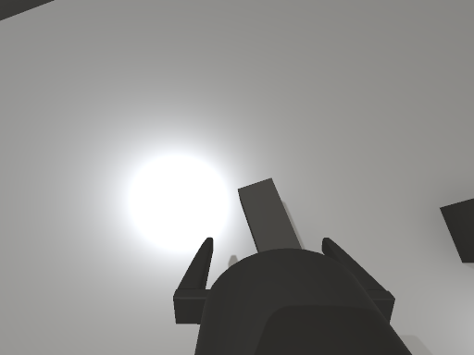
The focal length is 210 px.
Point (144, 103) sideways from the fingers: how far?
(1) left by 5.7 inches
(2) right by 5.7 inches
1
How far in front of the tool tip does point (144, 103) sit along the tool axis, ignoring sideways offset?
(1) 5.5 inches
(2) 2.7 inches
1
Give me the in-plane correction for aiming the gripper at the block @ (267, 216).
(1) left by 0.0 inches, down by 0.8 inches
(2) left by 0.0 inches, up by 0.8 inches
2
